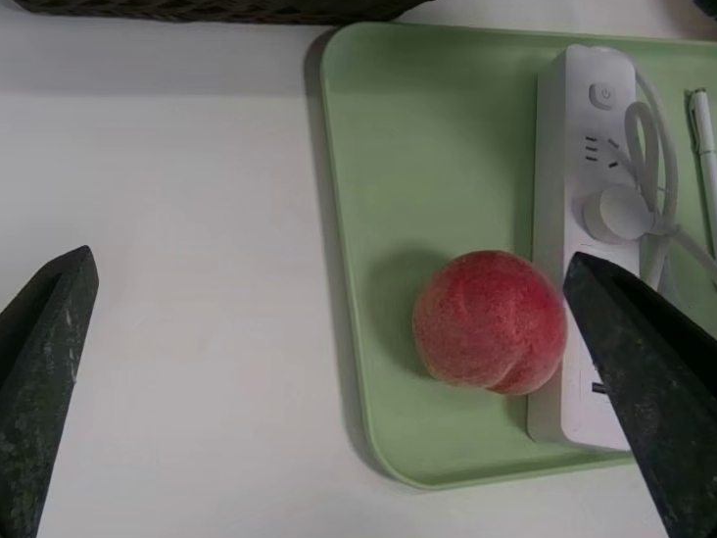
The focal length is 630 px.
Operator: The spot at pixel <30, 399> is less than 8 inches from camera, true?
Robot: yes
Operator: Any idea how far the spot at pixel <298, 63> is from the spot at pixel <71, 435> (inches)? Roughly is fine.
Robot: I'd say 10 inches.
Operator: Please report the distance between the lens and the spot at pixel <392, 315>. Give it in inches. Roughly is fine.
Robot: I'd say 14 inches.
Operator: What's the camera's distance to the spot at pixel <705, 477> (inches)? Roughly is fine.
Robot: About 3 inches from the camera.
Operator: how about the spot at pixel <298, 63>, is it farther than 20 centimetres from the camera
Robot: yes
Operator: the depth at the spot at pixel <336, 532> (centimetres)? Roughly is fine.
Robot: 31 centimetres or so.
